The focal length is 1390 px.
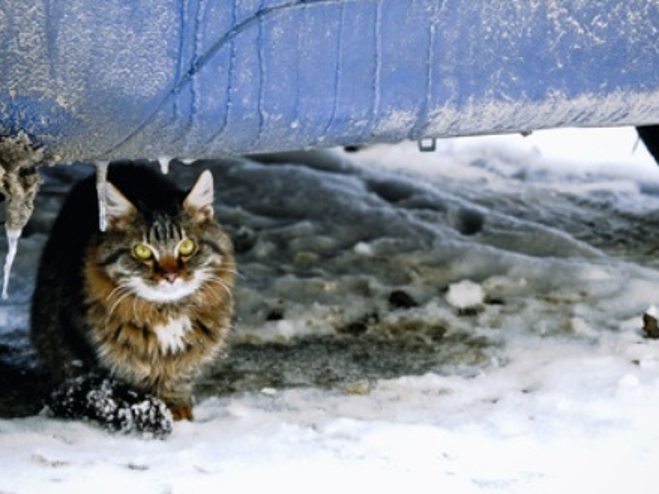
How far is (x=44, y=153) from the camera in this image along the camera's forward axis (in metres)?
2.51

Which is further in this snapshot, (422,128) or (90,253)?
(90,253)

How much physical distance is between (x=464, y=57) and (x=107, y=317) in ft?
3.89

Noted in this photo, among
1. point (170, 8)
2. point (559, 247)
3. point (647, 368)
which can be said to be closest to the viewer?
point (170, 8)

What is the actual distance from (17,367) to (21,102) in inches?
50.9

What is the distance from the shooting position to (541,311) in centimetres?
379

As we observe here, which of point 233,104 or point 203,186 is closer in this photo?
point 233,104

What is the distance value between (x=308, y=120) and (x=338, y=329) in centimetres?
124

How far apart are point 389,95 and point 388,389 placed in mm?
942

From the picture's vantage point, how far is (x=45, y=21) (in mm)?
2365

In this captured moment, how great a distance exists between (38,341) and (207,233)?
0.51 m

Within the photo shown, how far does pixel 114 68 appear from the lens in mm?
2430

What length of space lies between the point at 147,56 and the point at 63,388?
1.09 meters

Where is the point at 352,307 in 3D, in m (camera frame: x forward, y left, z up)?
(3.89, -0.06, -0.17)

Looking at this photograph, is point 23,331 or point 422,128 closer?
point 422,128

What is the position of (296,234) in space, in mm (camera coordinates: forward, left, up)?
(4410, 105, 38)

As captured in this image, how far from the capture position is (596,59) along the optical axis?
8.95 feet

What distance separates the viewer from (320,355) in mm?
3580

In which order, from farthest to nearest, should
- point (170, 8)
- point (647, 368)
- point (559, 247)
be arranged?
1. point (559, 247)
2. point (647, 368)
3. point (170, 8)

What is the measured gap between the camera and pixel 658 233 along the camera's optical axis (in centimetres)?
450

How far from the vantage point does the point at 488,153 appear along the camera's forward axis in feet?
17.7

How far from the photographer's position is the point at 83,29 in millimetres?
2387

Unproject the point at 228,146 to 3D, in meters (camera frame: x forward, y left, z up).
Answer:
(2.62, 0.19, 0.19)
